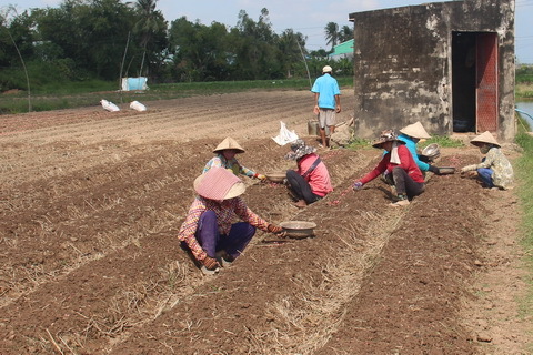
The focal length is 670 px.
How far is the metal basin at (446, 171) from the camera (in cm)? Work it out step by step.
Edges: (439, 171), (455, 169)
Physical size ≈ 23.9 cm
Size in the image = √((455 - 439)² + (171 - 169)²) = 16 px
Depth = focal length · physical size / size in the image = 670 · 23.9 / 16 = 1000.8 cm
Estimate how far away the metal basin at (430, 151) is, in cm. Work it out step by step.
Edges: (421, 152), (440, 152)
Physical size ≈ 30.5 cm
Size in the image = 440 - 421 = 19 px
Depth = focal length · physical size / size in the image = 670 · 30.5 / 19 = 1075.5 cm
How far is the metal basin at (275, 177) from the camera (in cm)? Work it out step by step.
Edges: (265, 175), (286, 175)
Physical size ≈ 28.2 cm
Size in the image = 286 - 265 = 21 px
Depth = focal length · physical size / size in the image = 670 · 28.2 / 21 = 899.7 cm
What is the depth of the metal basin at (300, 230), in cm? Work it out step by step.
Edges: (279, 225), (316, 225)
Physical size ≈ 36.4 cm
Size in the image = 316 - 279 = 37 px
Depth = focal length · physical size / size in the image = 670 · 36.4 / 37 = 659.1 cm
